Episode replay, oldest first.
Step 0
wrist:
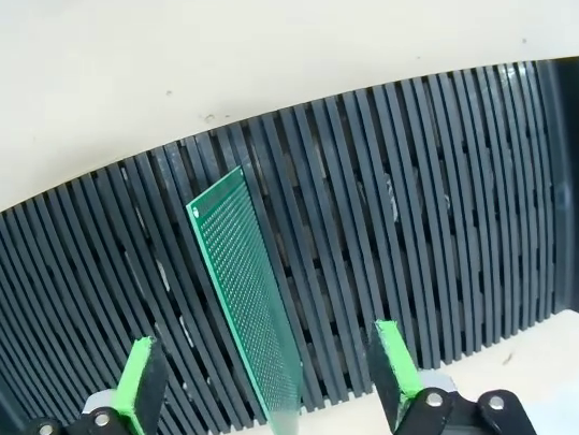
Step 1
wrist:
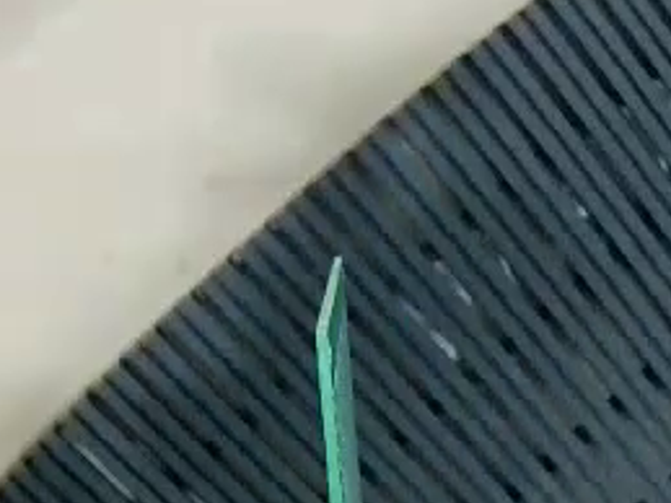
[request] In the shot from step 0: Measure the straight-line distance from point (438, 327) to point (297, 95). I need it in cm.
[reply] 15.8 centimeters.
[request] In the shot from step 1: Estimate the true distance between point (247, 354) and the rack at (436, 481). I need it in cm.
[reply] 7.7 centimeters.
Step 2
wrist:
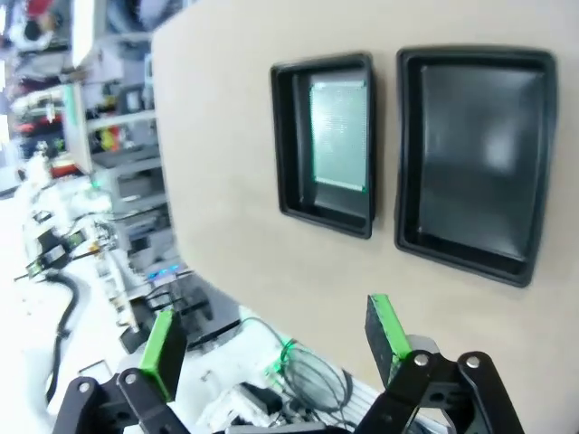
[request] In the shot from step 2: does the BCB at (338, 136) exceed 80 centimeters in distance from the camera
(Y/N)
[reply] N.
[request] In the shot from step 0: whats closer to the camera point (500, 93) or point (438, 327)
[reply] Point (500, 93).
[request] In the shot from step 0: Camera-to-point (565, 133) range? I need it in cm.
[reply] 19.3 centimeters.
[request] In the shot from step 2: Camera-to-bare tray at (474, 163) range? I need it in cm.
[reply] 25.4 centimeters.
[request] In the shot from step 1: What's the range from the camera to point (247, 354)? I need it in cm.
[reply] 29.2 centimeters.
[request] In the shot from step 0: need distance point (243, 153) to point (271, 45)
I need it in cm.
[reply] 6.2 centimeters.
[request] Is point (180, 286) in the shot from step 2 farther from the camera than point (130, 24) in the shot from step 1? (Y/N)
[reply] Y.
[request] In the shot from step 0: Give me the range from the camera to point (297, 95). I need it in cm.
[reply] 19.8 centimeters.
